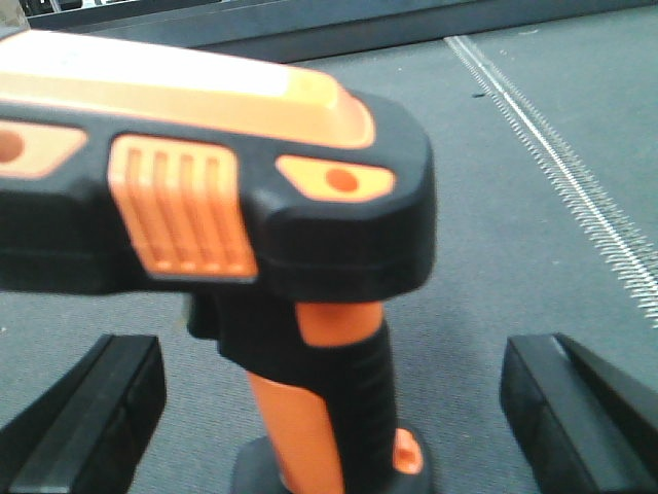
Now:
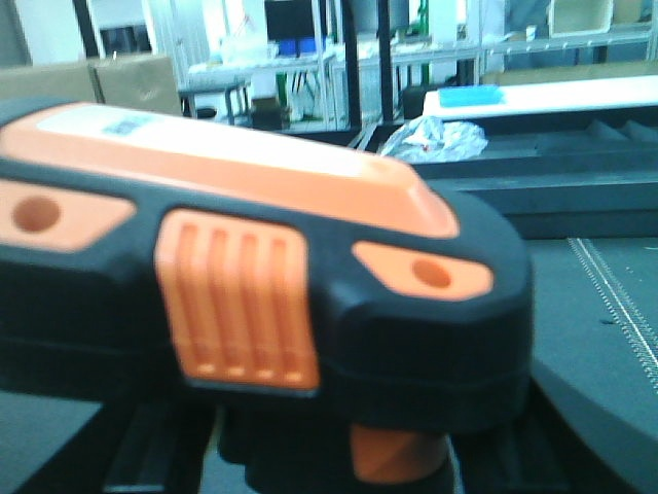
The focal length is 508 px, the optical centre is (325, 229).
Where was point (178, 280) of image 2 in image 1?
moved
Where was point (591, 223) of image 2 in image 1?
[467, 17]
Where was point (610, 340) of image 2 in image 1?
[480, 109]
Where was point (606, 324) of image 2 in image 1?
[477, 97]
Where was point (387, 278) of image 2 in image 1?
moved
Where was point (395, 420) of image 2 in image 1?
moved
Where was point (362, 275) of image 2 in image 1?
moved
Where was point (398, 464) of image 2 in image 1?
moved
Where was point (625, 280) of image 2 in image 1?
[498, 61]
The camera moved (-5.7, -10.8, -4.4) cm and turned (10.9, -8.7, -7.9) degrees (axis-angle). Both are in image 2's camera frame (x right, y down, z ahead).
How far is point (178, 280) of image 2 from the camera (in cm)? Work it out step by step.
Same point in image 1: it moved, so can't triangulate
Depth ≈ 6.5 cm
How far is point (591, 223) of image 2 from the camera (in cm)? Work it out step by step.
Same point in image 1: (467, 17)
Lens distortion: small
With the camera's turn undone = (467, 17) rotated by (-10.9, 8.7, 7.9) degrees = (566, 141)
Parallax in y = 141 - 223 = -82 px
Pixels from centre = 141 - 229 = -88 px
Depth = (focal length × move down - pixels from centre × move ahead) / parallax = (508 × (-10.8) - (-88) × (-4.4)) / (-82) = (-5486.4 - 387.2) / (-82) = -5873.6 / (-82) = 71.6 cm
